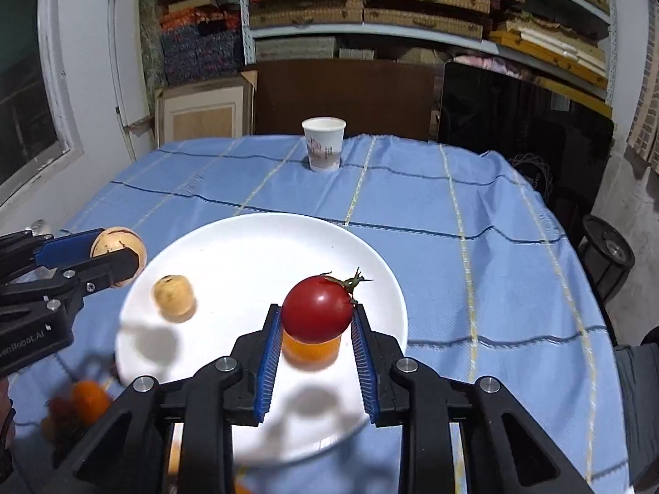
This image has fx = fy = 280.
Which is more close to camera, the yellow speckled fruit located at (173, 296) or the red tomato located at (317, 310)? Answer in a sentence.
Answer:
When the yellow speckled fruit located at (173, 296) and the red tomato located at (317, 310) are compared by distance to the camera, the closer is the red tomato.
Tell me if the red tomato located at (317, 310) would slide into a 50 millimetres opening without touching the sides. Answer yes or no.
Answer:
Yes
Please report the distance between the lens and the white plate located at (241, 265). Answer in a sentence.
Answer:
Looking through the camera, the white plate located at (241, 265) is about 292 millimetres away.
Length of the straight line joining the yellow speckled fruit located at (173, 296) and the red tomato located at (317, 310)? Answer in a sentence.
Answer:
The 3D distance between the yellow speckled fruit located at (173, 296) and the red tomato located at (317, 310) comes to 172 millimetres.
